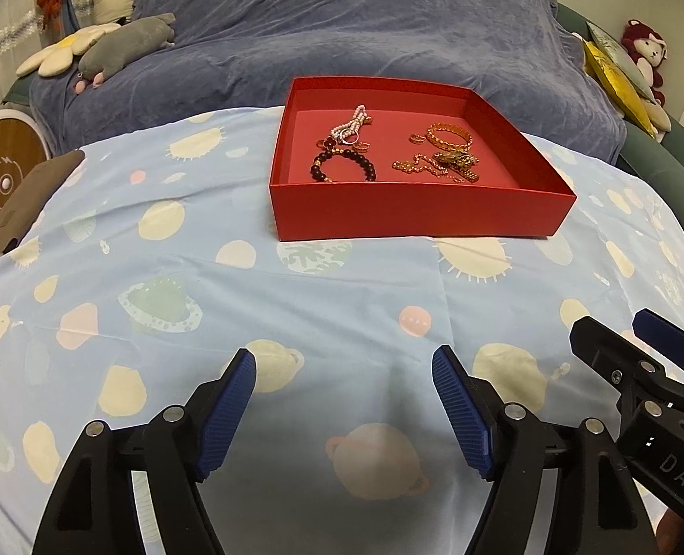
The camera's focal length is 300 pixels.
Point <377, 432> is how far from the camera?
13.7cm
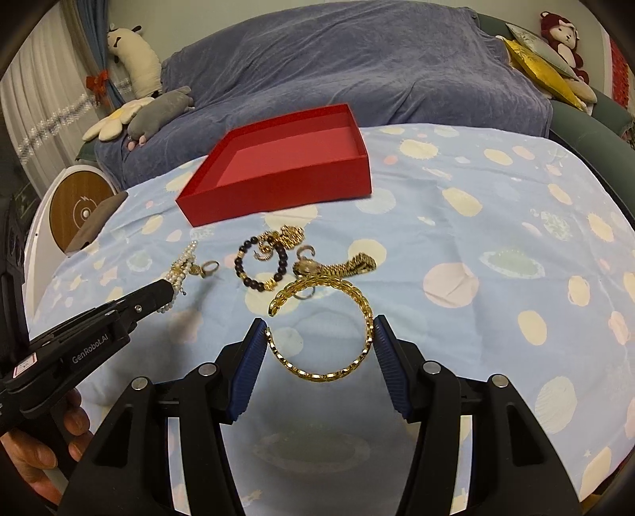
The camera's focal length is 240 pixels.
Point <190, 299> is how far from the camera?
22.1cm
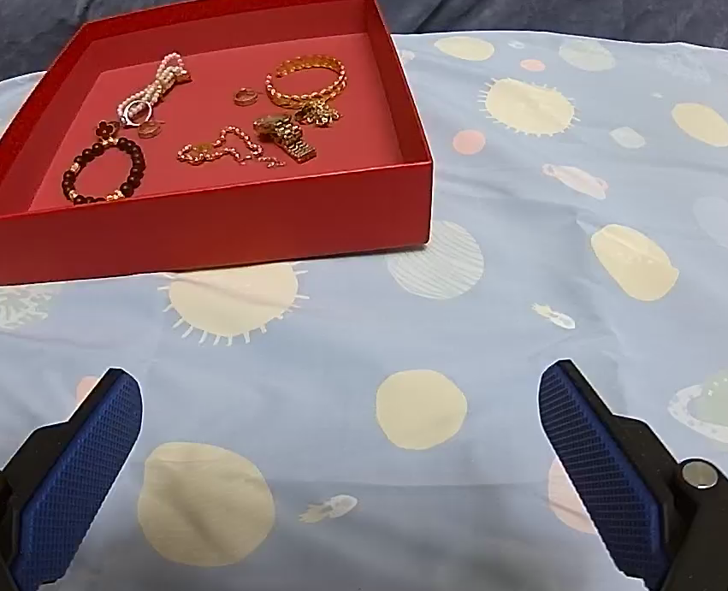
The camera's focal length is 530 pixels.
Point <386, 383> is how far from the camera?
21.2cm
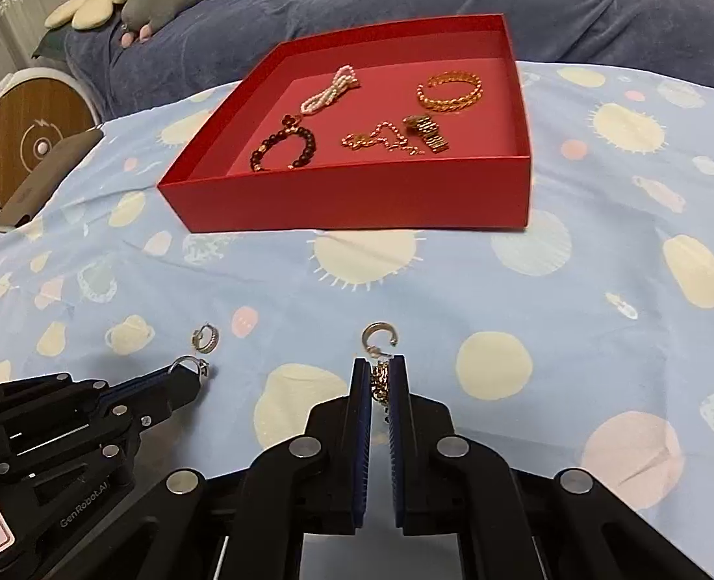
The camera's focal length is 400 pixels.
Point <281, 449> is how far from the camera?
8.0cm
